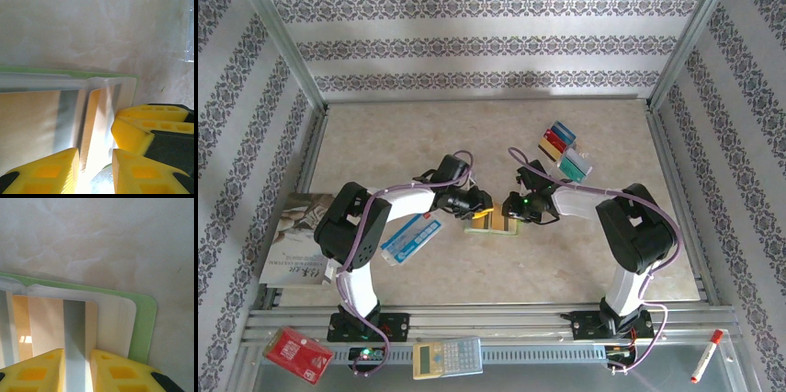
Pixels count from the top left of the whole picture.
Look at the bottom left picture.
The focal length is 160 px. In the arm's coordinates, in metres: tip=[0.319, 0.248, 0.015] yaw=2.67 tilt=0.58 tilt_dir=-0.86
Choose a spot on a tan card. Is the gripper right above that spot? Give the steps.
Tan card: at (50, 323)
Spot straight below the gripper: (81, 355)
Gap right in the image ≈ -0.020 m
Gap up in the image ≈ 0.018 m
Image right, in the arm's axes = (cos(yaw), sin(yaw)) = (cos(2.67), sin(2.67)) = (-0.891, 0.454)
Image up, in the arm's axes = (-sin(yaw), cos(yaw)) = (-0.454, -0.891)
Move = gap right * image right + gap up * image up = -0.020 * (-0.891, 0.454) + 0.018 * (-0.454, -0.891) = (0.010, -0.025) m
New position = tip + move = (0.319, 0.248) + (0.010, -0.025) = (0.329, 0.223) m
Length of the move = sqrt(0.010^2 + (-0.025)^2) = 0.027 m
Lined up (within 0.02 m)? 0.027 >= 0.02, so no
